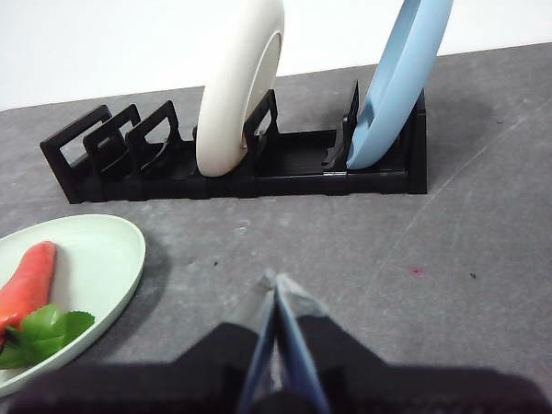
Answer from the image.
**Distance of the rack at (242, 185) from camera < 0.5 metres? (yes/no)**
Yes

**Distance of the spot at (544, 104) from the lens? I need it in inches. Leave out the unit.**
18.8

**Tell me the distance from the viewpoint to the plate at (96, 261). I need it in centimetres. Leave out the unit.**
37.9

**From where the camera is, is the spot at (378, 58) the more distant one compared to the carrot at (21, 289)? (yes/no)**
Yes

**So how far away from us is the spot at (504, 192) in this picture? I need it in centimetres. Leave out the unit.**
35.5

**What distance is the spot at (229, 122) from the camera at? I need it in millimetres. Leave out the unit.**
357

